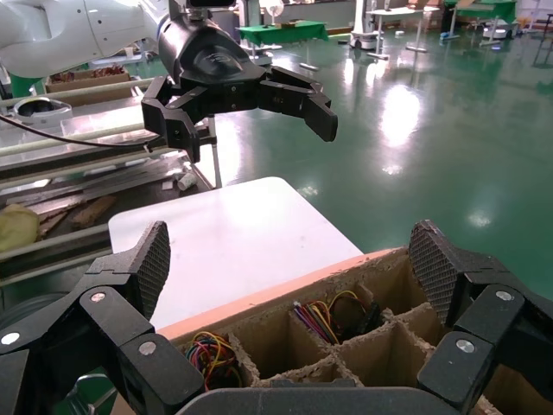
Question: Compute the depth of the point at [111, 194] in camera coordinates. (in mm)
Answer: 1850 mm.

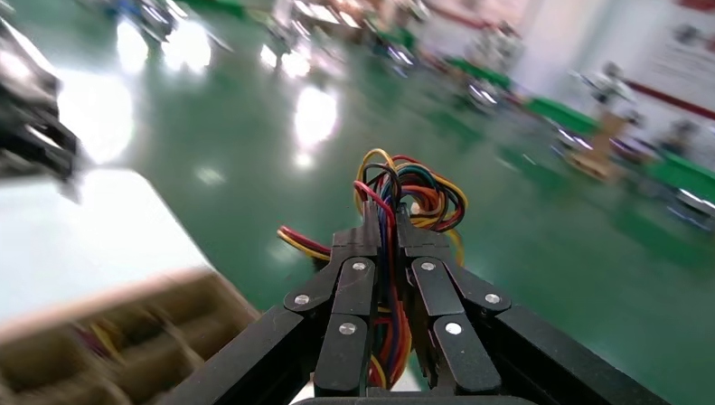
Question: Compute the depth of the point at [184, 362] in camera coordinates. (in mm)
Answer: 553 mm.

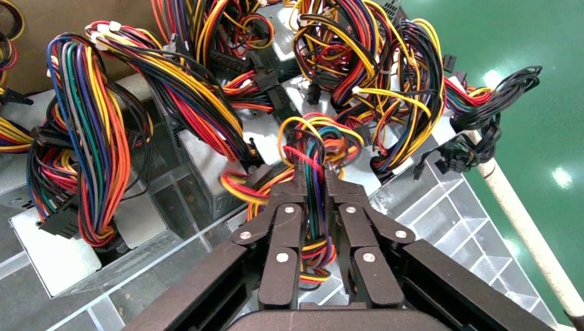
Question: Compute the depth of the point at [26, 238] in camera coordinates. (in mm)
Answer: 198 mm.

